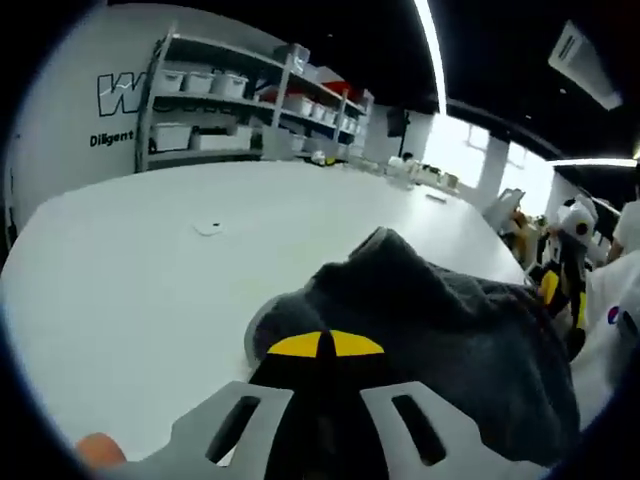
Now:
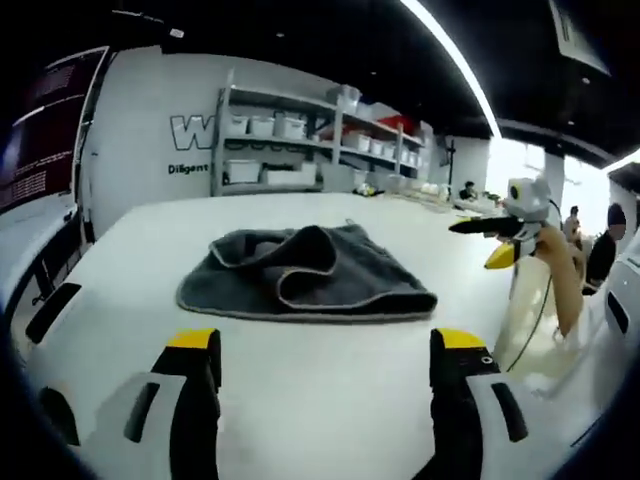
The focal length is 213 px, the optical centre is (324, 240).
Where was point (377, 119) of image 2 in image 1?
[323, 83]
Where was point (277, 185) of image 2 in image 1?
[209, 151]
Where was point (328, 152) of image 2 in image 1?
[268, 114]
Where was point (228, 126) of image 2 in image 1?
[161, 82]
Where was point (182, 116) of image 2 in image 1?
[111, 75]
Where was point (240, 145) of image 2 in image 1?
[170, 107]
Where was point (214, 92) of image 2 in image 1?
[150, 45]
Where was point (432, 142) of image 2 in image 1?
[372, 111]
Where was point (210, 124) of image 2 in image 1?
[140, 82]
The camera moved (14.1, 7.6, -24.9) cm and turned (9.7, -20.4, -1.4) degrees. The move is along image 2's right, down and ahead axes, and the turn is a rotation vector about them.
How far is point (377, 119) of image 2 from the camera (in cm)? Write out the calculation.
Same point in image 1: (323, 83)
Lens distortion: too large to triangulate
Estimated depth ≈ 399.9 cm
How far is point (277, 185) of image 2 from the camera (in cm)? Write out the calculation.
Same point in image 1: (209, 151)
Lens distortion: too large to triangulate
Estimated depth ≈ 246.3 cm
